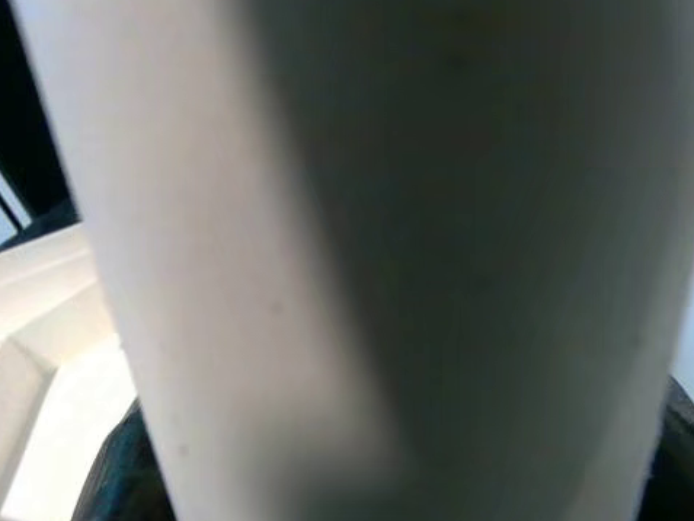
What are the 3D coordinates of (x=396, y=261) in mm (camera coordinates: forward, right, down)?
(48, 4, 0)

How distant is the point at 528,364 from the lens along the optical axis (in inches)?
2.17

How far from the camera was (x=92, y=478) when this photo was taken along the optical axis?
0.064 metres

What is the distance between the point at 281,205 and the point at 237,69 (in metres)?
0.011

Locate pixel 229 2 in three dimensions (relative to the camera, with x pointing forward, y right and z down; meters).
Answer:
(0.041, -0.009, -0.019)

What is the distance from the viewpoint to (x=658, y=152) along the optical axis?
0.056 m

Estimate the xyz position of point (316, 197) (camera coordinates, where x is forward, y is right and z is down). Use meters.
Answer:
(0.046, -0.002, -0.005)

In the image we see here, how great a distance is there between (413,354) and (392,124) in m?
0.020

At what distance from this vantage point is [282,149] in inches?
1.75

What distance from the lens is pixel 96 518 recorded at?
60 millimetres

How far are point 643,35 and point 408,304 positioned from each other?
2.9 centimetres

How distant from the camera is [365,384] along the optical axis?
0.052 m

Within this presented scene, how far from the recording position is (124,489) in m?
0.062

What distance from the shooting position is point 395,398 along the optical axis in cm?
5.3

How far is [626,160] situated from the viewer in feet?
0.171

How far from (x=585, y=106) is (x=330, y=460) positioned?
3.8 centimetres

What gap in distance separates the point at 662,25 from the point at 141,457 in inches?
2.58
